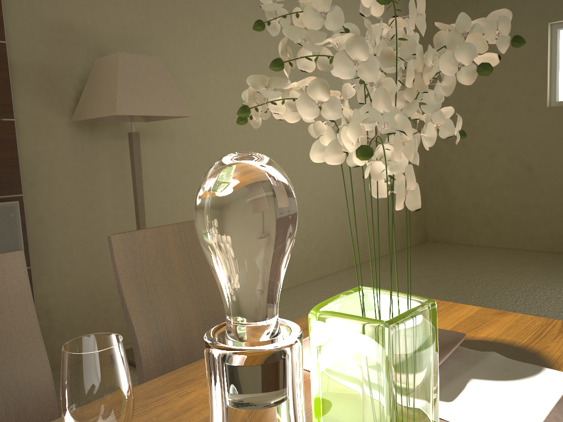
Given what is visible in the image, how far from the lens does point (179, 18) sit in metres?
3.65

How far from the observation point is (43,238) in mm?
3023

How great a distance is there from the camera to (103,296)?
3.31 metres

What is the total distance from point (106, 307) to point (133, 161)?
0.97m

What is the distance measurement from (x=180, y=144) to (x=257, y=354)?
357 cm

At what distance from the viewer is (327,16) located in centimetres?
55

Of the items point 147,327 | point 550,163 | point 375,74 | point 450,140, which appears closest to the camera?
point 375,74

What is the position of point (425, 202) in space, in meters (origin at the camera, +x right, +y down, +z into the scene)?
(1.77, -0.10, 6.44)

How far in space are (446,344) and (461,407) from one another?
23cm

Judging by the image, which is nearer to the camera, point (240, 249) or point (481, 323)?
point (240, 249)

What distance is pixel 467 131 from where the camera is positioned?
603 centimetres

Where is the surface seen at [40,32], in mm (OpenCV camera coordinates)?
(-1349, -997, 2964)

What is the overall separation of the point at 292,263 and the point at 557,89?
133 inches

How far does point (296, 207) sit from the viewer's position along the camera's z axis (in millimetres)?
256

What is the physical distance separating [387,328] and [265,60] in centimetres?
399

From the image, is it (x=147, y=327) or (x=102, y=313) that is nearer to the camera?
(x=147, y=327)

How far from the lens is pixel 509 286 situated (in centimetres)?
436

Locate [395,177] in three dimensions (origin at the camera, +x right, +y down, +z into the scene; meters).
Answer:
(0.14, -0.04, 0.64)

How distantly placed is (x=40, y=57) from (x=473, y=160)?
470 centimetres

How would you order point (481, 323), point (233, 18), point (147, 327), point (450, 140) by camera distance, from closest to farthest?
point (481, 323), point (147, 327), point (233, 18), point (450, 140)

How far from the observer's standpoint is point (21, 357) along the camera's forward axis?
1183 millimetres

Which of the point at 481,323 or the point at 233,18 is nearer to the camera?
the point at 481,323

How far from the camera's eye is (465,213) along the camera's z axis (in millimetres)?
6160
